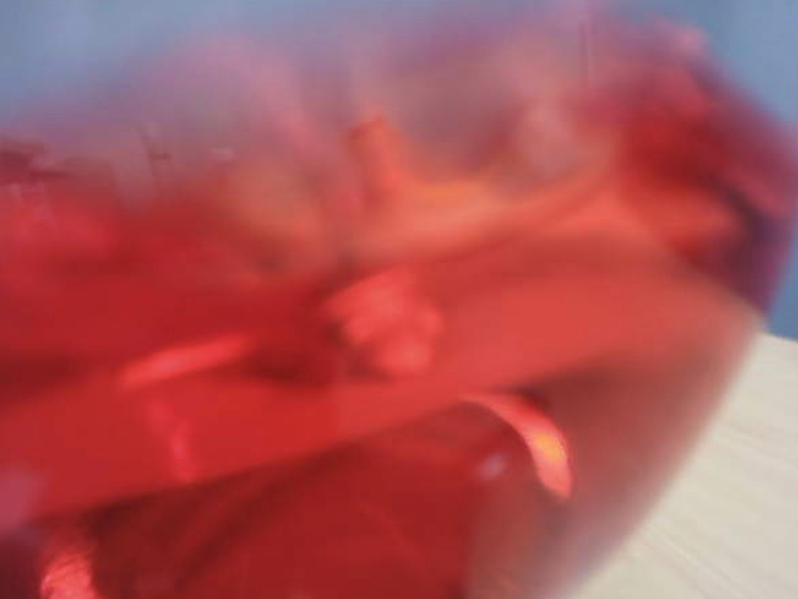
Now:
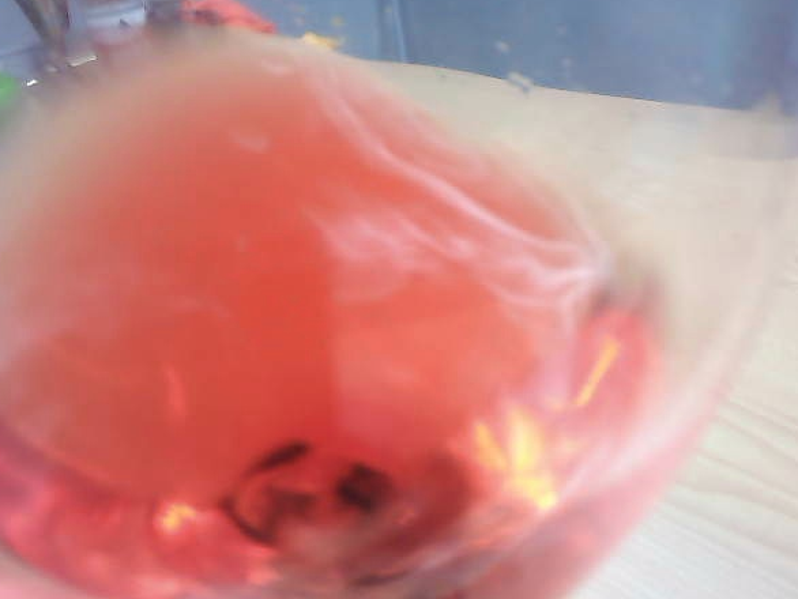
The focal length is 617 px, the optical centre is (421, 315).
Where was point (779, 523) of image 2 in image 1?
out of view
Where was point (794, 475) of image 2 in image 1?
out of view
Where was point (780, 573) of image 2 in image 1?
out of view
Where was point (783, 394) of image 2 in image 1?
out of view
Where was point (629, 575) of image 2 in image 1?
out of view
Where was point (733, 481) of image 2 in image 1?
out of view
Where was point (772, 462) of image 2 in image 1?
out of view
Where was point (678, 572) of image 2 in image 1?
out of view
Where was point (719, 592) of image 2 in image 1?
out of view
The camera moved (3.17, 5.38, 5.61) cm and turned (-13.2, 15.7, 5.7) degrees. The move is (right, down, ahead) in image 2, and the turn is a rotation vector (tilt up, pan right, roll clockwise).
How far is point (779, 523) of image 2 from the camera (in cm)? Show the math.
Match in image 1: out of view, so can't triangulate
Estimated depth ≈ 24.0 cm
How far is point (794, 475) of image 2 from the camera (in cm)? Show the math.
Match in image 1: out of view, so can't triangulate
Estimated depth ≈ 25.8 cm
